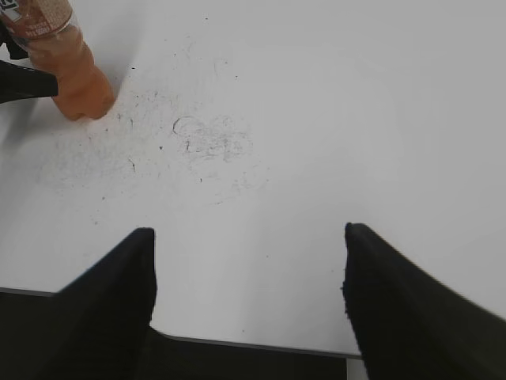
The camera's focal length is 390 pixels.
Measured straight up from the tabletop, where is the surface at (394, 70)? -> 0.0 centimeters
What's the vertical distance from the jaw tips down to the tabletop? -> 21.1 centimeters
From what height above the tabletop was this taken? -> 32.6 centimeters
